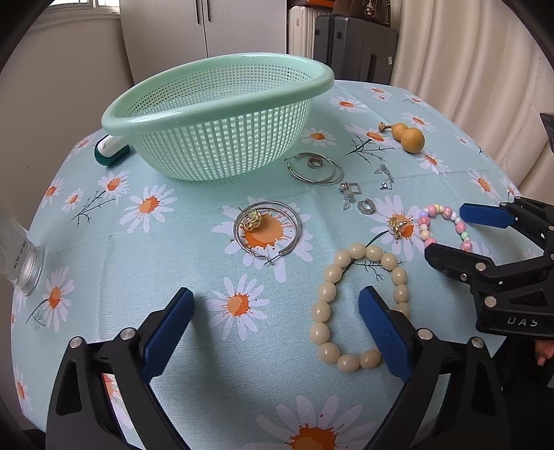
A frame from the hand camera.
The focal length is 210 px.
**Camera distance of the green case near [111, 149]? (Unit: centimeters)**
I'd estimate 18.1 centimeters.

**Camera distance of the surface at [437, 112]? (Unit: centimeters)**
I'd estimate 31.6 centimeters.

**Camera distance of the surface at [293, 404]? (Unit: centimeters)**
I'd estimate 8.3 centimeters.

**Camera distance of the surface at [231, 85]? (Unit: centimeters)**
I'd estimate 22.8 centimeters.

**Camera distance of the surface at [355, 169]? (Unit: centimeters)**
I'd estimate 18.2 centimeters.

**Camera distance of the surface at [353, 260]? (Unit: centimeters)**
I'd estimate 13.0 centimeters.

